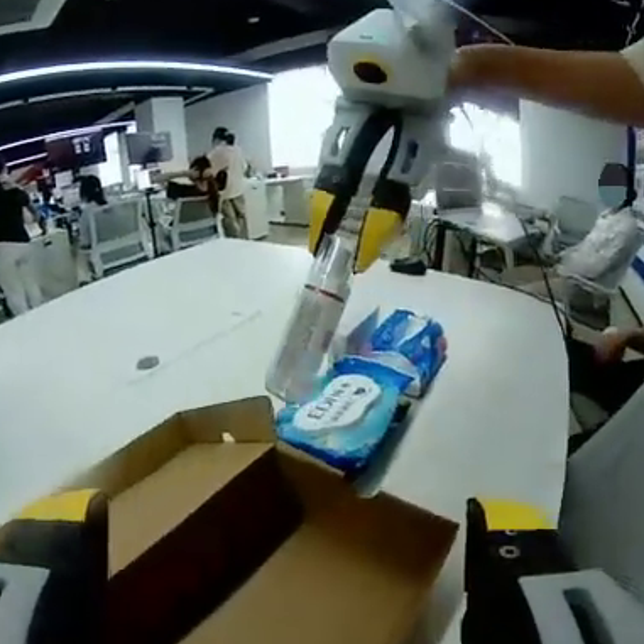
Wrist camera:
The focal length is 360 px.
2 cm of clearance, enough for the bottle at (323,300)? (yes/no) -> no
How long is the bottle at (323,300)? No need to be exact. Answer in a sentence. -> I'd guess 12 cm.
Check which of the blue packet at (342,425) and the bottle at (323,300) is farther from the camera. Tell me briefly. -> Farther: the blue packet
